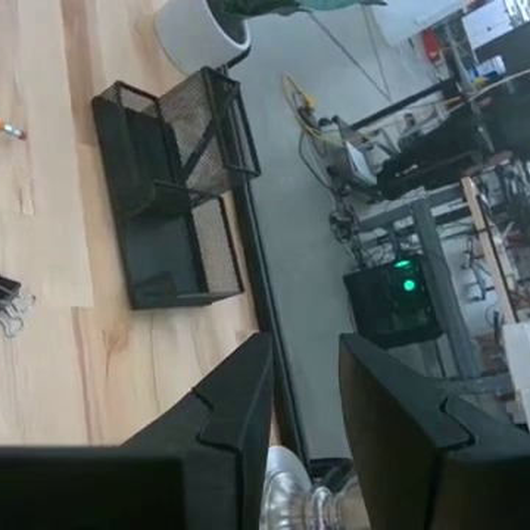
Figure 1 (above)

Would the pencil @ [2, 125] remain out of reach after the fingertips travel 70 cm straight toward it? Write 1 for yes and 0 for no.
0
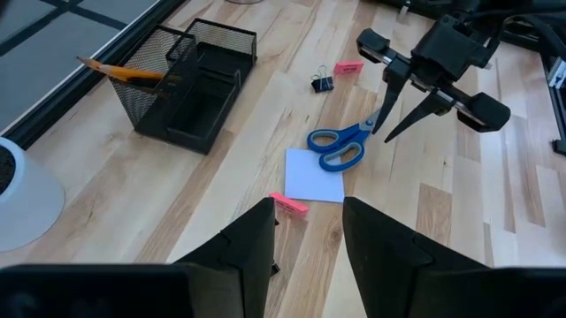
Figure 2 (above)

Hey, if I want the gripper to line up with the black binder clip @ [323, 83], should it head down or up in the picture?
up
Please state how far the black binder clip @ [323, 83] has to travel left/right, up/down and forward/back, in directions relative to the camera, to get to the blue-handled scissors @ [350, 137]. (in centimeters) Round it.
3 cm to the right, 9 cm down and 5 cm back
